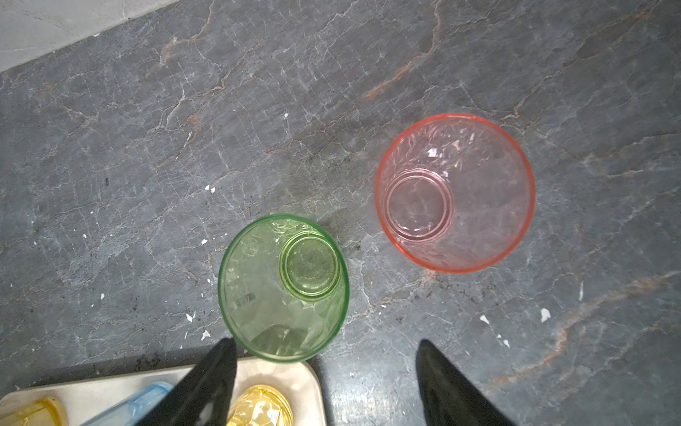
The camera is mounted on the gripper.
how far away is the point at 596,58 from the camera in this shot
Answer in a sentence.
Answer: It's about 0.206 m away.
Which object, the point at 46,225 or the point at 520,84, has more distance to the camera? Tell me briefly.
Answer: the point at 46,225
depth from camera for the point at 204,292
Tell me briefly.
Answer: Around 0.250 m.
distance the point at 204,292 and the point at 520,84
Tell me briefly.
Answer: Roughly 0.357 m in a straight line.
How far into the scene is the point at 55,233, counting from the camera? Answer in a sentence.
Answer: I'd say 0.284 m.
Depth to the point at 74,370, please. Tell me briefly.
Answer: Roughly 0.270 m.
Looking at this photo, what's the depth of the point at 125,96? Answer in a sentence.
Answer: The camera is 0.278 m from the point at 125,96.
